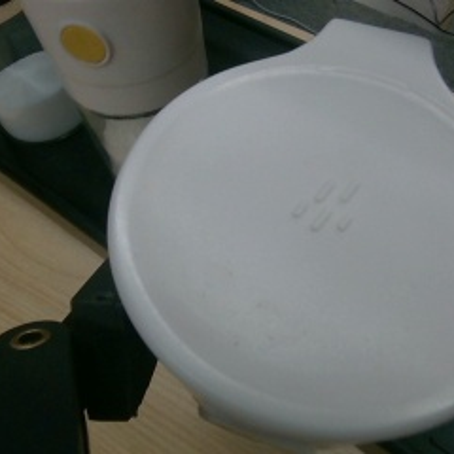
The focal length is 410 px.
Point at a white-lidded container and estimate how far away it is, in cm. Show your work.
Pixel: (331, 241)
Endpoints: (239, 68), (420, 430)
Span in pixels = √((420 - 239)² + (430 - 68)²) = 405 px
True span ≈ 7.0 cm
Depth = focal length · true span / span in pixels = 410 · 7.0 / 405 = 7.1 cm
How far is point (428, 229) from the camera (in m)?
0.068
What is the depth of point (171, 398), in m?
0.194
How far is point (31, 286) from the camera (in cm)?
22.0
